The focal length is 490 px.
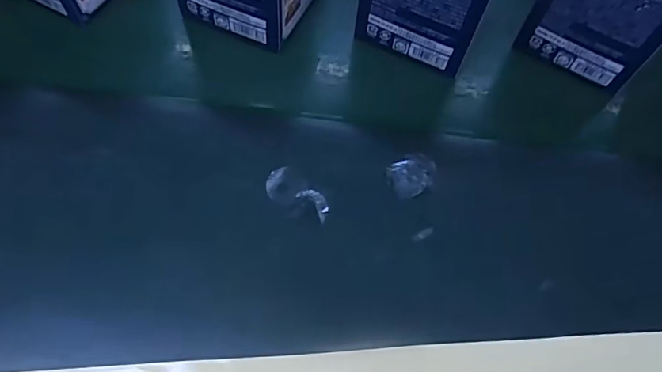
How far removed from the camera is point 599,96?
0.359m

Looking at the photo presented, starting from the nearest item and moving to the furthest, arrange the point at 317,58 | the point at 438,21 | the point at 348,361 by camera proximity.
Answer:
the point at 348,361 → the point at 438,21 → the point at 317,58

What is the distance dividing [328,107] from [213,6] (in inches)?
5.27

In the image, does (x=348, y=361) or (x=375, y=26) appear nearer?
(x=348, y=361)

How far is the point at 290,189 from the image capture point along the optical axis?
295 millimetres

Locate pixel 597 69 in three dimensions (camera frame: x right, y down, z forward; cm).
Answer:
(18.4, -8.1, 33.6)

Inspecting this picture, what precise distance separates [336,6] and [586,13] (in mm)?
182

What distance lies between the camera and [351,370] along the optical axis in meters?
0.278

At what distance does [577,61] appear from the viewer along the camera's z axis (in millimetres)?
340

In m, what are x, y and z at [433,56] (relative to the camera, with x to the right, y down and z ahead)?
(0.071, -0.090, 0.337)

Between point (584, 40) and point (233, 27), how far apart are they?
238 mm

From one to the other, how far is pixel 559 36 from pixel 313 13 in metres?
0.186

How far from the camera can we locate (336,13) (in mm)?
395

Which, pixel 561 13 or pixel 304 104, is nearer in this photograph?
pixel 561 13

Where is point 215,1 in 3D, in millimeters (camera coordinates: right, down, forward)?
(-78, -124, 329)

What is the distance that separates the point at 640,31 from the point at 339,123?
0.229m

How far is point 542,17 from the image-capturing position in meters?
0.332

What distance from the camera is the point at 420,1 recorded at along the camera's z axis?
1.002 feet

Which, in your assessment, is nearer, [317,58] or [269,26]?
[269,26]

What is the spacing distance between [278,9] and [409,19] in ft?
0.283

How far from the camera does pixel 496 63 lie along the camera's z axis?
38.4 centimetres

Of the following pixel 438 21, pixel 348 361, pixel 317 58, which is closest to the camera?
pixel 348 361

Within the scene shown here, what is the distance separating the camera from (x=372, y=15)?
33.4 cm
